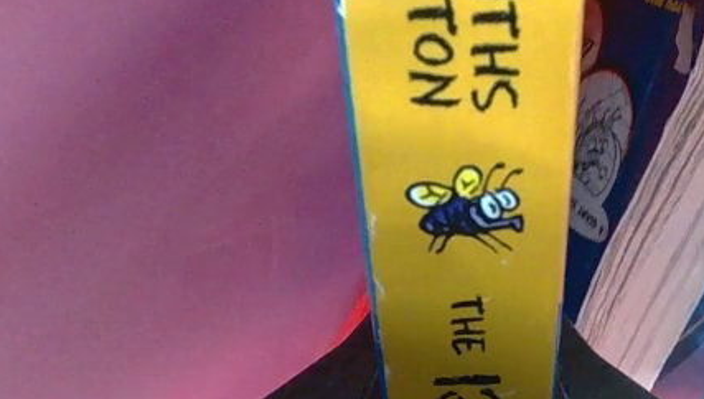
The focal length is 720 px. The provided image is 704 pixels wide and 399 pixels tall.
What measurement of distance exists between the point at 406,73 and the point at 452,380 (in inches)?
1.43

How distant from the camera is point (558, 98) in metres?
0.06

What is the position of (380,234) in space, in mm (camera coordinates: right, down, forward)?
(3, 4, 72)

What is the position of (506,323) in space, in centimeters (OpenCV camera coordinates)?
(1.7, 1.4, 7.6)

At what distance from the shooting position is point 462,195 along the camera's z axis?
0.224 feet

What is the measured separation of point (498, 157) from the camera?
0.07 meters

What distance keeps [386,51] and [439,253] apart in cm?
2.1

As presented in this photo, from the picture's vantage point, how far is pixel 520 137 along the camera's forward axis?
0.07 m

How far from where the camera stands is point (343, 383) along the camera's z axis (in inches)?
3.74

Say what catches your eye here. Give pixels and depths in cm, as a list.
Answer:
- yellow-spined book (469, 164): 6.7 cm

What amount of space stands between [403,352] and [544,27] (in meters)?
0.04

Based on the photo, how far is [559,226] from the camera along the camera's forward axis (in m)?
0.07

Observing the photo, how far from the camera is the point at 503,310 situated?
0.07m

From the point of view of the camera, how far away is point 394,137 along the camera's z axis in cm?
6.6
